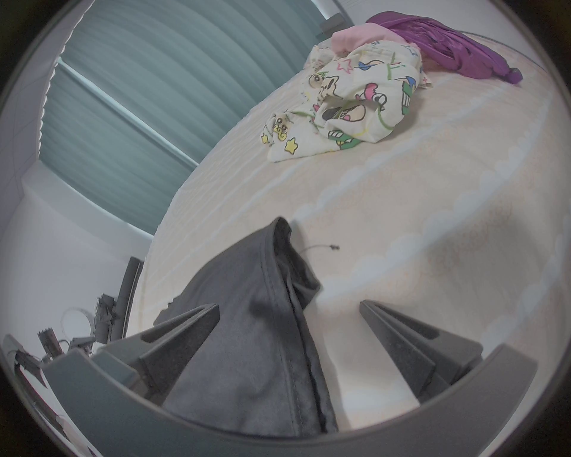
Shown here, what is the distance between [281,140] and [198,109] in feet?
4.662

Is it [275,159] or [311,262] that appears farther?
[275,159]

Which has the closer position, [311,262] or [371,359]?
[371,359]

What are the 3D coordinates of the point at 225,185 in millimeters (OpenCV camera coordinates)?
(-140, -100, 340)

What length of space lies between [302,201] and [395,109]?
0.401 ft

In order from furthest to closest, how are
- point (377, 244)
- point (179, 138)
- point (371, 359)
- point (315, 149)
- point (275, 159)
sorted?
point (179, 138), point (275, 159), point (315, 149), point (377, 244), point (371, 359)

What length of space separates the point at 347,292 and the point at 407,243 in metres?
0.050

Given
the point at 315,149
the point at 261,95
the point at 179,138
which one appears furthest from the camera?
the point at 179,138

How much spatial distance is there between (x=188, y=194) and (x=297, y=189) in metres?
0.701

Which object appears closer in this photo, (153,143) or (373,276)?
(373,276)

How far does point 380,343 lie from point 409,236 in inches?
2.67

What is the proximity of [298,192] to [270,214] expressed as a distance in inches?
1.65

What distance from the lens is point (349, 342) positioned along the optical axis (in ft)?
0.252

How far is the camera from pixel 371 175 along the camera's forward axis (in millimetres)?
118

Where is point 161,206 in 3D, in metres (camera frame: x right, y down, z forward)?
(-1.611, -0.298, 1.681)

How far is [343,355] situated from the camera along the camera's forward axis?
74 millimetres

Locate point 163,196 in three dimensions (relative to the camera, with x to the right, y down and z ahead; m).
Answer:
(-1.499, -0.399, 1.585)

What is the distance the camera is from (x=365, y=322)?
0.255 ft

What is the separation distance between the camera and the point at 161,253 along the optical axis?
1.703 feet

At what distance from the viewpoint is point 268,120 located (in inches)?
9.12

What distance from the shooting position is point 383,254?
90 millimetres

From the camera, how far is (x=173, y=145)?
1.186m

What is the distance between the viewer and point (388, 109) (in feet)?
0.309
